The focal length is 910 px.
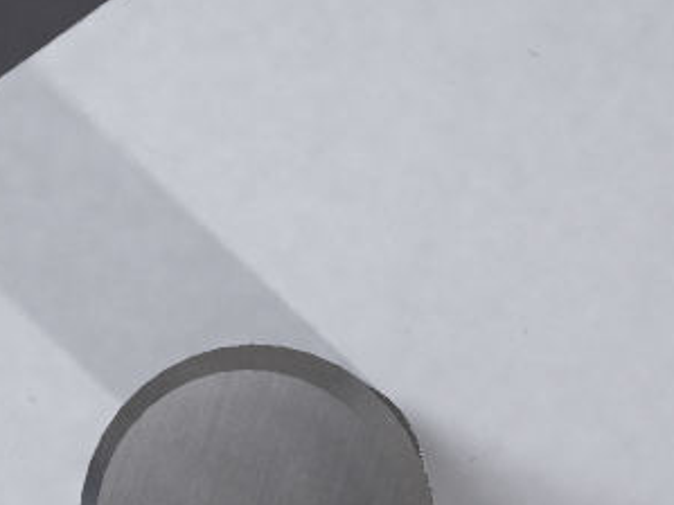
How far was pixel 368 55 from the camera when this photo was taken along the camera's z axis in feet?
0.92

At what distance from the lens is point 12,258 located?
277mm

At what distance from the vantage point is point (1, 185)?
0.924 ft

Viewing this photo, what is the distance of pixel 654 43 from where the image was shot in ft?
0.89

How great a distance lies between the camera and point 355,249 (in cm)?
26.9
